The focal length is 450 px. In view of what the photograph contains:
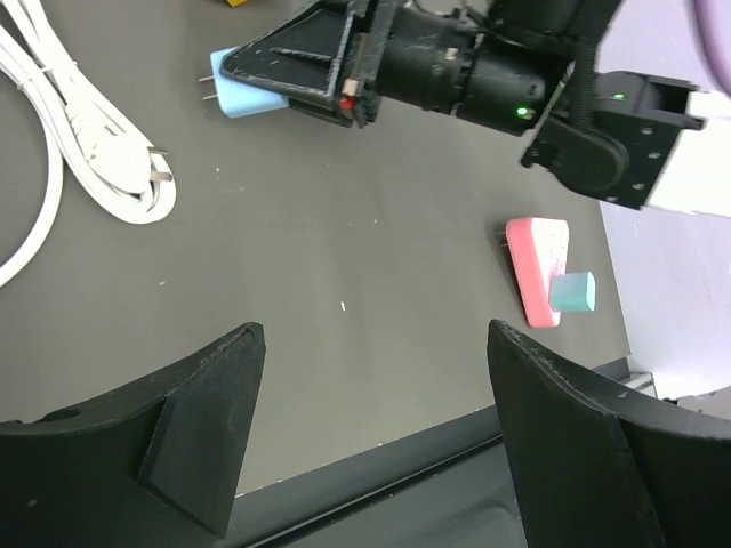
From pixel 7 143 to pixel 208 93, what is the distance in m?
0.132

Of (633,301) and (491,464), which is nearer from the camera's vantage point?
(491,464)

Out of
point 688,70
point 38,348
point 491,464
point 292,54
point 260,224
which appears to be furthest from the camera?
point 688,70

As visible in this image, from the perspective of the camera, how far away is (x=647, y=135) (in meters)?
0.243

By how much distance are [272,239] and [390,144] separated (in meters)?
0.172

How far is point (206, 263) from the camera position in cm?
30.5

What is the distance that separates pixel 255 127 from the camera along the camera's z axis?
1.145 feet

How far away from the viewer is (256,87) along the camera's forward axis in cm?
29.7

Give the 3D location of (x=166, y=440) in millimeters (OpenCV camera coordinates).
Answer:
(-38, 30, 81)

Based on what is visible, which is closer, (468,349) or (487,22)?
(487,22)

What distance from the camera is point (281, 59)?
287 millimetres

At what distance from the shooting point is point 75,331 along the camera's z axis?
0.250m

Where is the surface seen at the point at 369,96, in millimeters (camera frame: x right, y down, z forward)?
(-1, -114, 285)

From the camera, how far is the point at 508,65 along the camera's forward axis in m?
0.261

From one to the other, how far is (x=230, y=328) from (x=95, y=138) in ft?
0.460

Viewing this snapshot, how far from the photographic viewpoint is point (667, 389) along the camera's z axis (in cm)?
73.2

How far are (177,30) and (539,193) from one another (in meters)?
0.485
